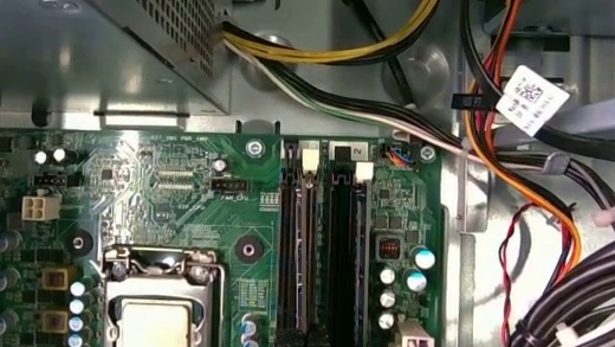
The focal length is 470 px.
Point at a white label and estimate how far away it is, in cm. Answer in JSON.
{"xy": [531, 100], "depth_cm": 11.7}
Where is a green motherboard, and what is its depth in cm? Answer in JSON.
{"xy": [32, 230], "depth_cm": 20.5}
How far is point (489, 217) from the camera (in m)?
0.207
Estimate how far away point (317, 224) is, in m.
0.195
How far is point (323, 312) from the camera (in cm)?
19.1
